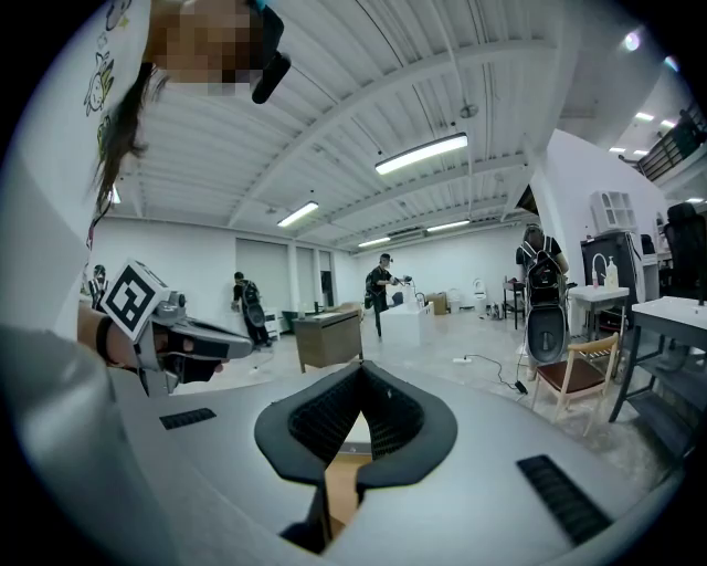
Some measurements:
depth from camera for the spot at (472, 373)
Approximately 1494 millimetres.

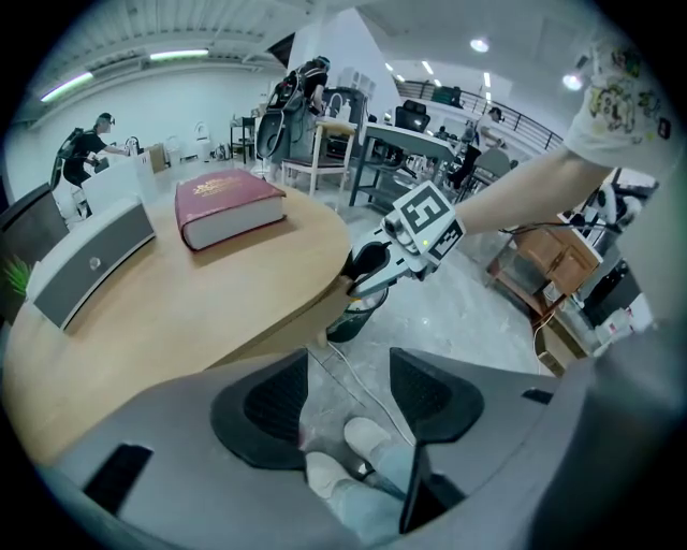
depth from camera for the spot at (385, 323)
Approximately 691 millimetres.

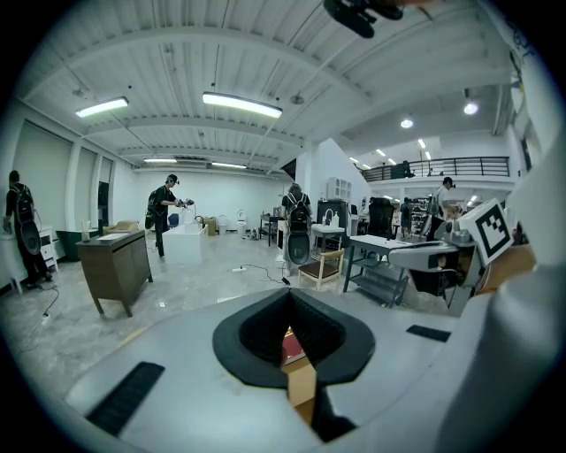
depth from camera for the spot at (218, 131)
Approximately 2654 millimetres.

